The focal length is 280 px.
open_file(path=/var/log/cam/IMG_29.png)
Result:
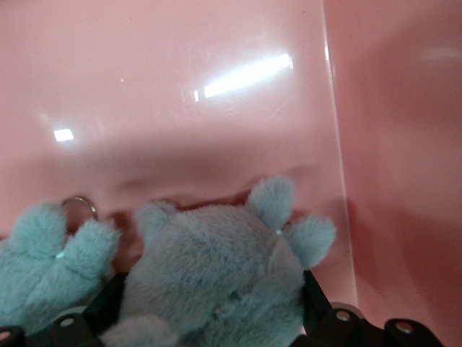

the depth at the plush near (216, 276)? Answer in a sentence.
The plush near (216, 276) lies at roughly 117 mm from the camera.

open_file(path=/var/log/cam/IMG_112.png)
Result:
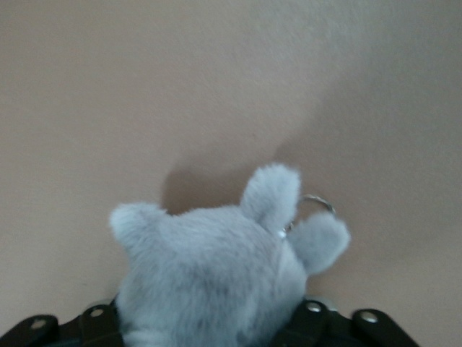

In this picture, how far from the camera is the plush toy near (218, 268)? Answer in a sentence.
The camera is separated from the plush toy near (218, 268) by 116 mm.

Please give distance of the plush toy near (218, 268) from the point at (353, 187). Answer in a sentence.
The plush toy near (218, 268) and the point at (353, 187) sit about 79 mm from each other.

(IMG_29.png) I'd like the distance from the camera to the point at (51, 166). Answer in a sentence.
In camera coordinates, the point at (51, 166) has a depth of 164 mm.

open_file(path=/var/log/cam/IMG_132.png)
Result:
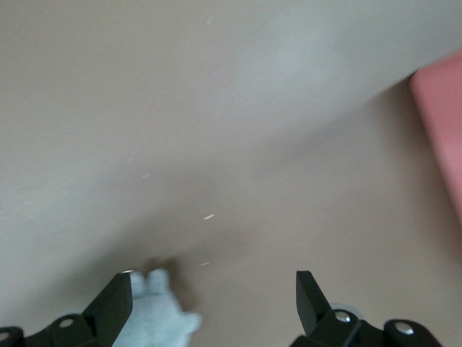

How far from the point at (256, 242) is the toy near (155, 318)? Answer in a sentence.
distance from the toy near (155, 318) to the point at (256, 242) is roughly 134 mm

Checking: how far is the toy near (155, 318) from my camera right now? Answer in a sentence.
The distance between the lens and the toy near (155, 318) is 259 mm.

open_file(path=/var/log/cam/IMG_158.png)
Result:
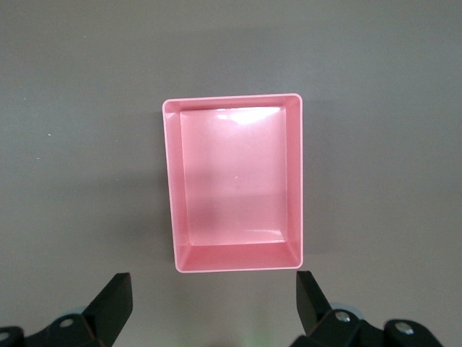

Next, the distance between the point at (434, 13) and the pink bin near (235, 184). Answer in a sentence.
The segment joining the point at (434, 13) and the pink bin near (235, 184) has a length of 512 mm.

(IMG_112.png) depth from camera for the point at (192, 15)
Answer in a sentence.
The z-distance from the camera to the point at (192, 15) is 137 mm.

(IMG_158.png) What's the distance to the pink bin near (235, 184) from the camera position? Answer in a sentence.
The depth of the pink bin near (235, 184) is 605 mm.

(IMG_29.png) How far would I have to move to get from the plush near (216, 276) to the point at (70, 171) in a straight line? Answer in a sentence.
Measured point to point, the plush near (216, 276) and the point at (70, 171) are 110 mm apart.

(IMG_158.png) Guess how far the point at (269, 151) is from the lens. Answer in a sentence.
The photo places the point at (269, 151) at a depth of 590 mm.

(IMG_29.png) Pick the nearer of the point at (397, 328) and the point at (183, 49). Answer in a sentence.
Of the two, the point at (397, 328) and the point at (183, 49), the one nearest the camera is the point at (397, 328).

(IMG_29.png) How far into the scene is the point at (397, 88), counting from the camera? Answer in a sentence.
Measured from the camera, the point at (397, 88) is 101 mm away.

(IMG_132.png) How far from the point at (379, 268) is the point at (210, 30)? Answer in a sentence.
The vector from the point at (210, 30) to the point at (379, 268) has a length of 342 mm.

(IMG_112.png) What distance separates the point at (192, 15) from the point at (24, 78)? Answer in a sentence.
distance from the point at (192, 15) to the point at (24, 78) is roughly 96 mm

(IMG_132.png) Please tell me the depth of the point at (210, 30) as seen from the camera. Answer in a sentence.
The z-distance from the camera to the point at (210, 30) is 289 mm.

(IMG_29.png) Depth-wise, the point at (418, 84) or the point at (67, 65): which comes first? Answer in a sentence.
Measured from the camera, the closer of the point at (418, 84) and the point at (67, 65) is the point at (418, 84).

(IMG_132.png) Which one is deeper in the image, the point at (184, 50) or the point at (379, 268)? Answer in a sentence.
Looking at the point at (379, 268) and the point at (184, 50), the one further back is the point at (379, 268).

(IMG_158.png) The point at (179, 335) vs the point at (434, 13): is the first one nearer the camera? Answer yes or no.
No

